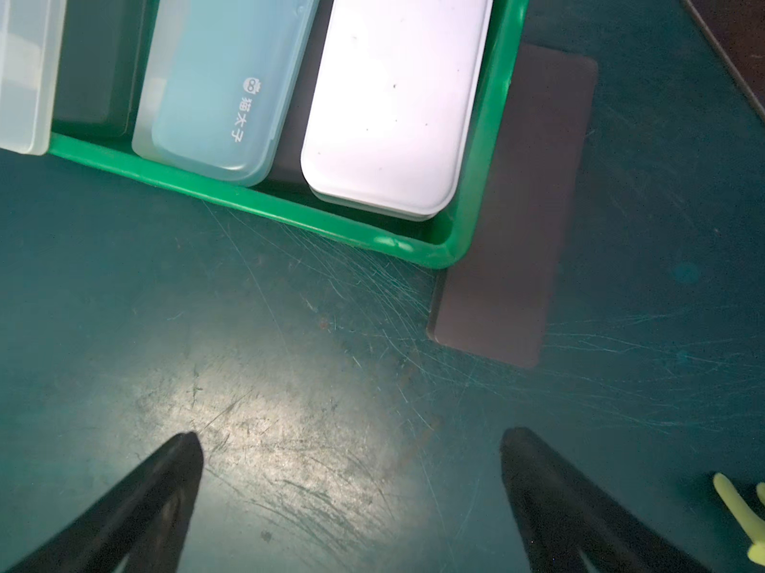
to point at the white case at pixel (382, 156) how must the gripper move in left right and up down
Slide 1.9 cm right and 6.2 cm up.
Figure out if the end effector must move up or down in its own image frame to point at the pale blue pencil case at pixel (231, 78).
It's up.
If the end effector travels 10 cm straight along where it's pointed, does it stop short of the pale blue pencil case at pixel (231, 78)?
Yes.
